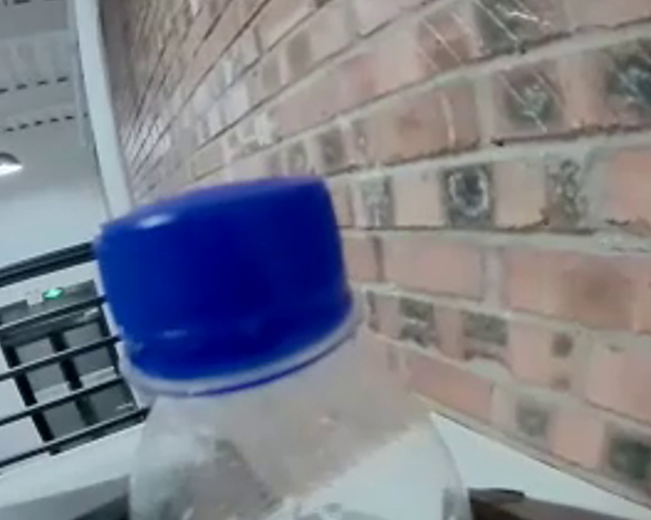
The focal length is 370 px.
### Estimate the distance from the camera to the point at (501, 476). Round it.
27 cm

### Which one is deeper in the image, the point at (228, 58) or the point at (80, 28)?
The point at (80, 28)

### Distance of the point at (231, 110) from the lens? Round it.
62 cm

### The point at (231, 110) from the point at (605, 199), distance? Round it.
58 cm

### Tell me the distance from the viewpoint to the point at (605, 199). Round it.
20 cm

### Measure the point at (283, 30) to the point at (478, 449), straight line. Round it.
52 cm

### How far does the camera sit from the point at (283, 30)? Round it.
44 cm

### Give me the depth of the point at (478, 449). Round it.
30 cm

